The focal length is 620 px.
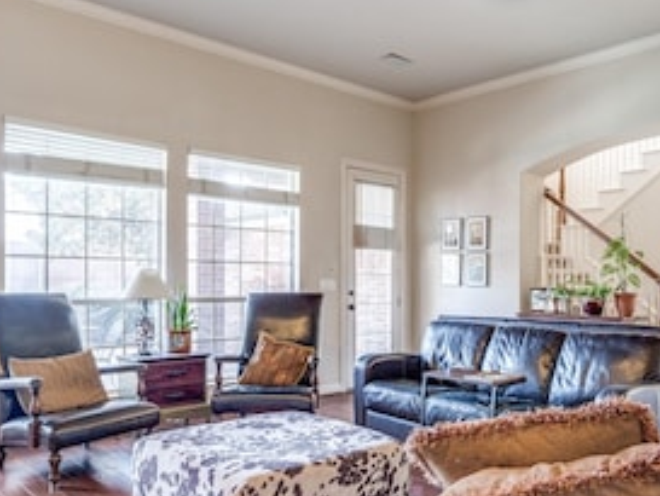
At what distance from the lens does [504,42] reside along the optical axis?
5.20 meters

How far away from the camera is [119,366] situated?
4153 mm

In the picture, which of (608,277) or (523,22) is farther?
(608,277)

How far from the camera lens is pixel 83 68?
491 centimetres

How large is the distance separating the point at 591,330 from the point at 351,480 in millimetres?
2058

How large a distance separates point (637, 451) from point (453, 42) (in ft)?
15.1

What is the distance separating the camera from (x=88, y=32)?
4.95 metres

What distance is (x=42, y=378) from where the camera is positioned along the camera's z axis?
146 inches

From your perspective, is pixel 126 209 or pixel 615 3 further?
pixel 126 209

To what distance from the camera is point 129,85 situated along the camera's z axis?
16.8 ft

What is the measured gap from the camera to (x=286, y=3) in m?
4.70

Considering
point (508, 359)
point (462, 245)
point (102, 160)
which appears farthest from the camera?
point (462, 245)

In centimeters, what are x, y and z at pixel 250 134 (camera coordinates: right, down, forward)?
(-69, -101, 580)

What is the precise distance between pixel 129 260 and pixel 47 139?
1051mm

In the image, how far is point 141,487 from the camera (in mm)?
2923

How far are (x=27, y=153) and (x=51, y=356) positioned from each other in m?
1.52

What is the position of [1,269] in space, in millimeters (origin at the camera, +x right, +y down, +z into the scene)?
(-2225, 170, 4517)

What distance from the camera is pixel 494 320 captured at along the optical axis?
446 cm

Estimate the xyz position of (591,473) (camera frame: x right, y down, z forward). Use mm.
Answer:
(544, 467, 1208)

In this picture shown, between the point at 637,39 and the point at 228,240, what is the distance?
3.87 meters

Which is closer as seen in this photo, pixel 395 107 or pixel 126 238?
pixel 126 238

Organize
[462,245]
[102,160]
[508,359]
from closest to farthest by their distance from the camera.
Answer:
[508,359] < [102,160] < [462,245]

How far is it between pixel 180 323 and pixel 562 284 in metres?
3.69
